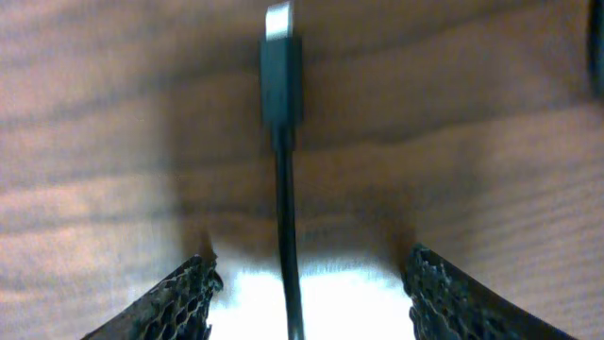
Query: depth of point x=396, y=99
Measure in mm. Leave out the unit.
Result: 89
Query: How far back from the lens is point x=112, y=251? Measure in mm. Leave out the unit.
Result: 99
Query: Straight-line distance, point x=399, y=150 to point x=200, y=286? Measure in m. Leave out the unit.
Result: 0.068
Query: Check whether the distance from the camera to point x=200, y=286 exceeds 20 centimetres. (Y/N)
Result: N
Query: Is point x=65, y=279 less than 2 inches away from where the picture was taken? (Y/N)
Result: N
